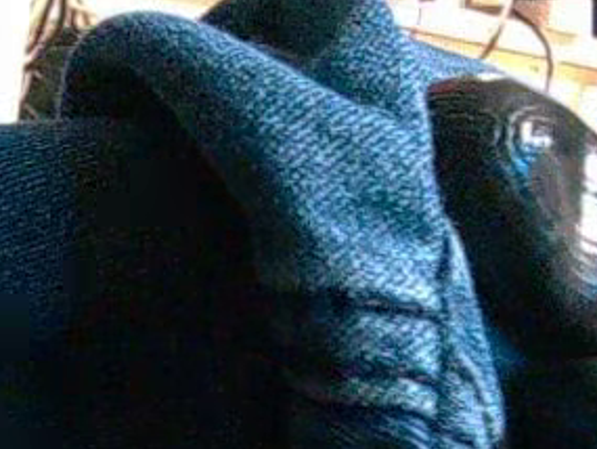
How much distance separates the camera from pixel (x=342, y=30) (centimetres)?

Depth: 8.3 cm.

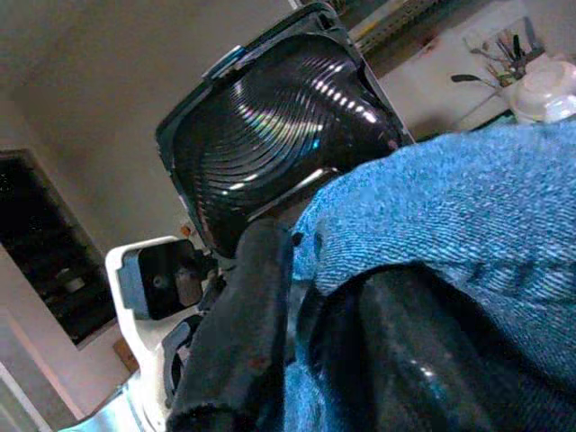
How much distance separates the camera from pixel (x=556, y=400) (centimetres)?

Depth: 7.4 cm.

